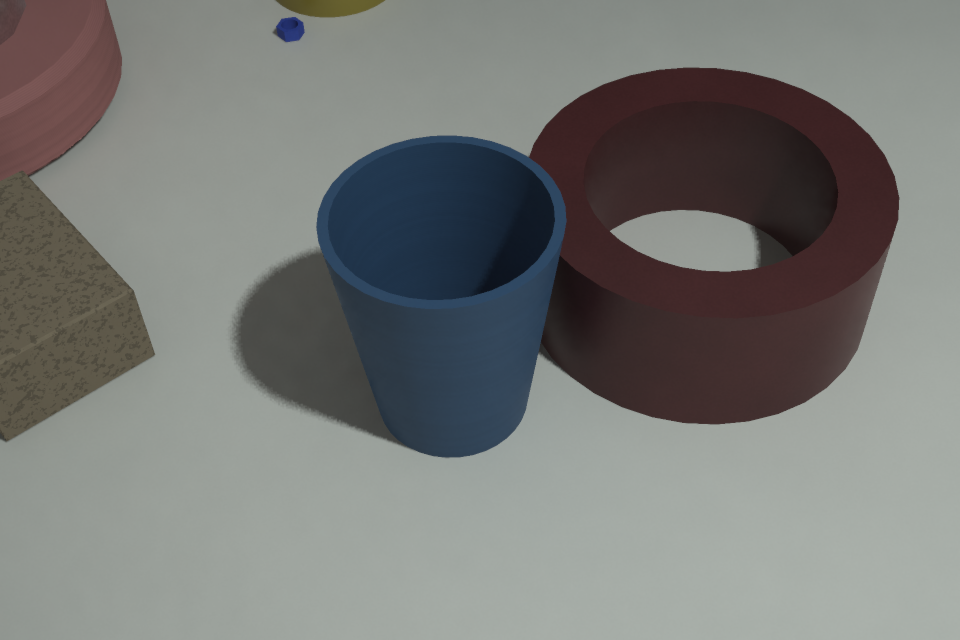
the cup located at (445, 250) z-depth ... 37.5cm
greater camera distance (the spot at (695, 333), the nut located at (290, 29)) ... The nut located at (290, 29)
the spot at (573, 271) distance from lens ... 35.8cm
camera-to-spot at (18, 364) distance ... 36.5cm
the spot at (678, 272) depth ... 35.5cm
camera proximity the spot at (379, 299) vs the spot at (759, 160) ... The spot at (379, 299)
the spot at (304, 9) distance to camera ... 52.2cm
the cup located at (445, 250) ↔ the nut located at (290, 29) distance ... 17.8cm
